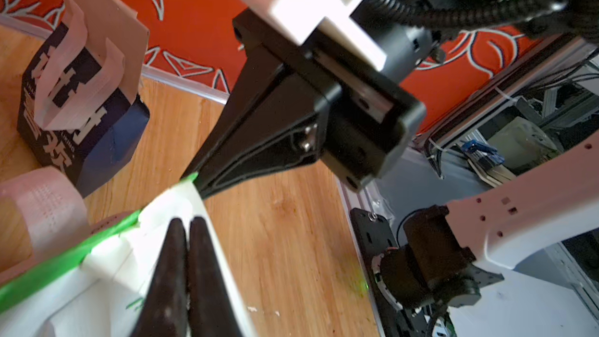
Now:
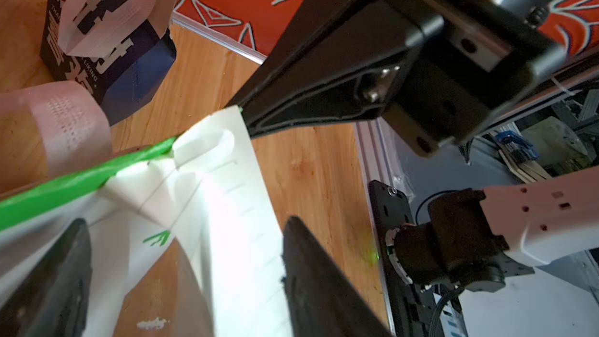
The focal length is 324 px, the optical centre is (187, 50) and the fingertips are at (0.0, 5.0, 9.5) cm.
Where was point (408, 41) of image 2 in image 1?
[316, 107]
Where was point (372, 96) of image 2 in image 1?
[305, 146]
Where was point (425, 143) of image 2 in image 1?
[352, 181]
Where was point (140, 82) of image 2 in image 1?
[117, 146]
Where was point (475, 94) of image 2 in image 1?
[374, 141]
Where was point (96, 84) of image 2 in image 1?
[74, 154]
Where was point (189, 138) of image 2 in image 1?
[151, 209]
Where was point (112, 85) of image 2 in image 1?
[89, 153]
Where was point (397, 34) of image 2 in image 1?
[308, 101]
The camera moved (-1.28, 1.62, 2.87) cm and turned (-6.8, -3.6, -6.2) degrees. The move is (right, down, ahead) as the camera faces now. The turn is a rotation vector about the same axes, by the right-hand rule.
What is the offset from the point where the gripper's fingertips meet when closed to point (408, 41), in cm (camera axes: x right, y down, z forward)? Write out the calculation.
In image 1: (316, 107)
Lens distortion: small
Corrected for the turn = (316, 107) rotated by (6.8, 3.6, 6.2) degrees = (333, 84)
Disparity in x = 333 - 408 = -75 px
Pixels from centre = 333 - 187 = 146 px
Depth = (focal length * move right - pixels from centre * move ahead) / disparity = (324 * (-1.28) - 146 * 2.87) / (-75) = (-414.72 - 419.02) / (-75) = -833.74 / (-75) = 11.1 cm
Right of the camera = (x - centre x) * depth / focal length = (408 - 187) * 11.1 / 324 = 7.6 cm
Down from the camera = (y - centre y) * depth / focal length = (41 - 50) * 11.1 / 324 = -0.3 cm
Offset = (right, down, depth) - fingertips = (7.6, -0.3, 11.1) - (0.0, 5.0, 9.5) = (7.6, -5.3, 1.6) cm
Is that point where the fingertips would close? no
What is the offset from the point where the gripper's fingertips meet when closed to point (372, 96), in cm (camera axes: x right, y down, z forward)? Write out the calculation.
In image 1: (305, 146)
Lens distortion: small
Corrected for the turn = (305, 146) rotated by (6.8, 3.6, 6.2) degrees = (316, 120)
Disparity in x = 316 - 372 = -56 px
Pixels from centre = 316 - 187 = 129 px
Depth = (focal length * move right - pixels from centre * move ahead) / disparity = (324 * (-1.28) - 129 * 2.87) / (-56) = (-414.72 - 370.23) / (-56) = -784.95 / (-56) = 14.0 cm
Right of the camera = (x - centre x) * depth / focal length = (372 - 187) * 14.0 / 324 = 8.0 cm
Down from the camera = (y - centre y) * depth / focal length = (96 - 50) * 14.0 / 324 = 2.0 cm
Offset = (right, down, depth) - fingertips = (8.0, 2.0, 14.0) - (0.0, 5.0, 9.5) = (8.0, -3.0, 4.5) cm
Is that point where the fingertips would close? no
